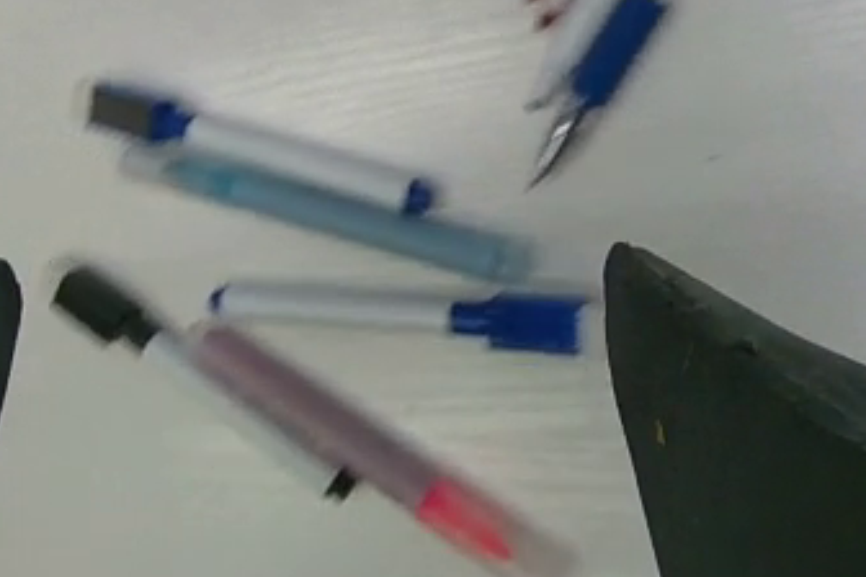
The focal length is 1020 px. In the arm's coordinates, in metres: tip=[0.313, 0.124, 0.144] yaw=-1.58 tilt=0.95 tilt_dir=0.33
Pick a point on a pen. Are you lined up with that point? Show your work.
Pen: pixel (637, 14)
Where the gripper would land, going straight down: (521, 217)
Error right in the picture ≈ 0.031 m
Error up in the picture ≈ 0.048 m
Picture right, in the arm's axes = (cos(yaw), sin(yaw)) = (cos(-1.58), sin(-1.58)) = (-0.009, -1.000)
Picture up, in the arm's axes = (-sin(yaw), cos(yaw)) = (1.000, -0.009)
Move = error right × picture right + error up × picture up = 0.031 × (-0.009, -1.000) + 0.048 × (1.000, -0.009) = (0.048, -0.031) m
New position = tip + move = (0.313, 0.124) + (0.048, -0.031) = (0.361, 0.093) m
Length of the move = √(0.048² + (-0.031)²) = 0.057 m
Lined up (within 0.02 m)? 0.057 ≥ 0.02, so no
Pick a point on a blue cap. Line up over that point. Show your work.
Blue cap: pixel (519, 323)
Where the gripper would land, going straight down: (521, 217)
Error right in the picture ≈ 0.002 m
Error up in the picture ≈ -0.025 m
Picture right, in the arm's axes = (cos(yaw), sin(yaw)) = (cos(-1.58), sin(-1.58)) = (-0.009, -1.000)
Picture up, in the arm's axes = (-sin(yaw), cos(yaw)) = (1.000, -0.009)
Move = error right × picture right + error up × picture up = 0.002 × (-0.009, -1.000) + (-0.025) × (1.000, -0.009) = (-0.025, -0.002) m
New position = tip + move = (0.313, 0.124) + (-0.025, -0.002) = (0.288, 0.122) m
Length of the move = √((-0.025)² + (-0.002)²) = 0.025 m
Lined up already (within 0.02 m)? 0.025 ≥ 0.02, so no
